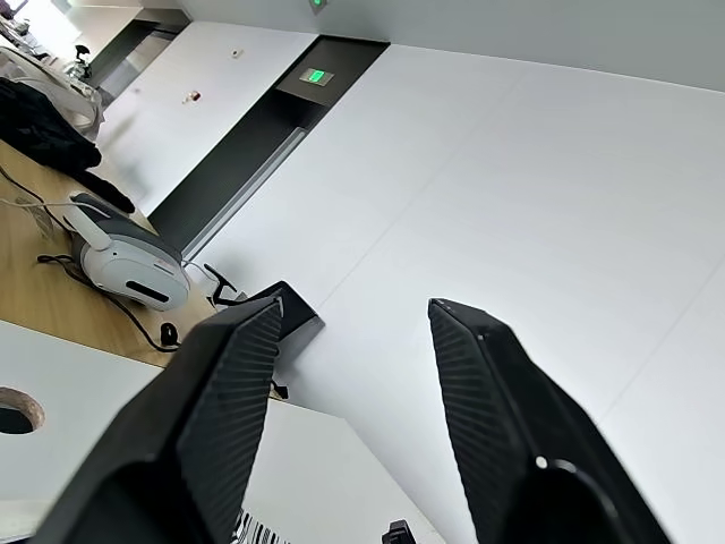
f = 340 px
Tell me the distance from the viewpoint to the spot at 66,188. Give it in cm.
80.2 centimetres.
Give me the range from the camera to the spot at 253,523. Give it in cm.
34.8 centimetres.
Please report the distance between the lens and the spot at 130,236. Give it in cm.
53.4 centimetres.
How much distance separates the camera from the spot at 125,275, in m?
0.507 metres.
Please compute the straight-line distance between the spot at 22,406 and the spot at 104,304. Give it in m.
0.261 metres.
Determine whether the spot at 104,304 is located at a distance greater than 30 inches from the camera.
No.
